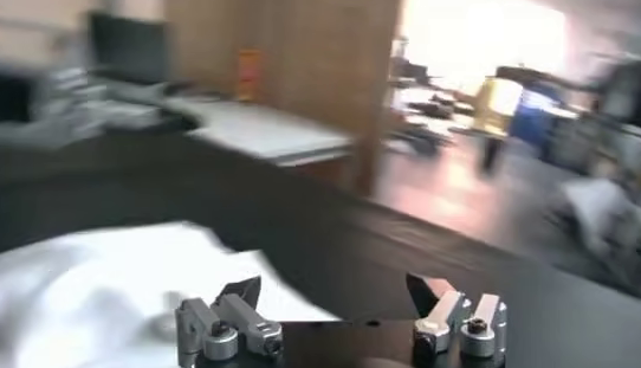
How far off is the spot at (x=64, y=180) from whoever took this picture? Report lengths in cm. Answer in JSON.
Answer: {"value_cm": 65.3}
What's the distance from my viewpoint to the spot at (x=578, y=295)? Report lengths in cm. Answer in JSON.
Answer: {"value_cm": 48.2}
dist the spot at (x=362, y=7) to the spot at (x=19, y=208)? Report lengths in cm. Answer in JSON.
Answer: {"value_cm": 124.5}
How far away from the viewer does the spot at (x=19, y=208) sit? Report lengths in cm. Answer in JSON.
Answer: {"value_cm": 53.6}
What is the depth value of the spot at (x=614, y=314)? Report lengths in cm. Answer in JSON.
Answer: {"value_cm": 45.1}
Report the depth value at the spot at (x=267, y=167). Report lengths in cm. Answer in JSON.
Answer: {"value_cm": 84.3}
